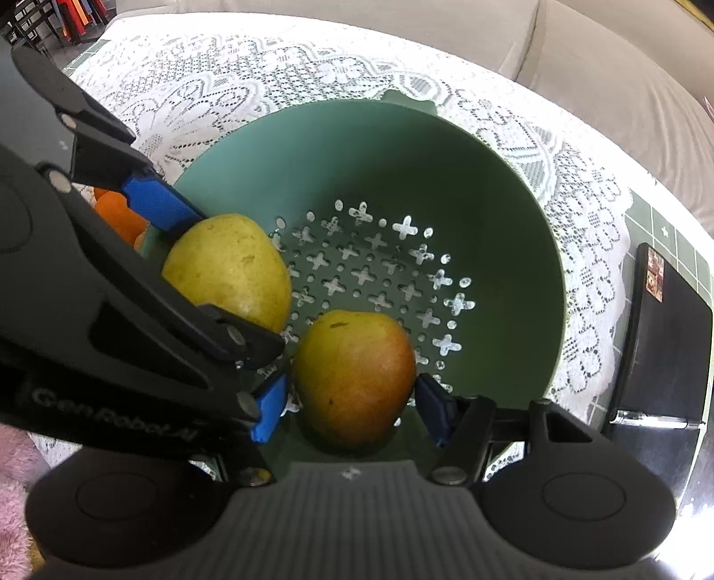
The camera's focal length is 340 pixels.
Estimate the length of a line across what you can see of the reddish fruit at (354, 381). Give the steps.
True span ≈ 4.7 cm
Edges: (293, 377), (413, 386)
Apparent span = √((413 − 293)² + (386 − 377)²) = 120 px
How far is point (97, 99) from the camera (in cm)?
30.4
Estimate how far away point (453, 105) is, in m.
0.279
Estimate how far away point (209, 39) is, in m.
0.334
